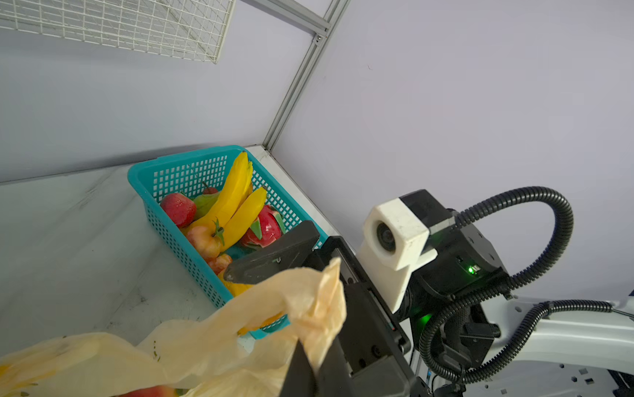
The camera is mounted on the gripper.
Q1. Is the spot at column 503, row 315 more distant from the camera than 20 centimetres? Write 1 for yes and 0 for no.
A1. 1

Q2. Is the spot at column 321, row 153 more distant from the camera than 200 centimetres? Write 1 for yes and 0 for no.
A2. 0

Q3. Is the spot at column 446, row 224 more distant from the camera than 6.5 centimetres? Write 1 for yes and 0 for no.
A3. 1

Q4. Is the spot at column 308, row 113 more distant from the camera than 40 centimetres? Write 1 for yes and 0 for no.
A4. 1

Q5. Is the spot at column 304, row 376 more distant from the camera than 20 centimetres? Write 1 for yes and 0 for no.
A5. 0

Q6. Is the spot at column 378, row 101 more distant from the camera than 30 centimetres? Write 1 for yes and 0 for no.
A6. 1

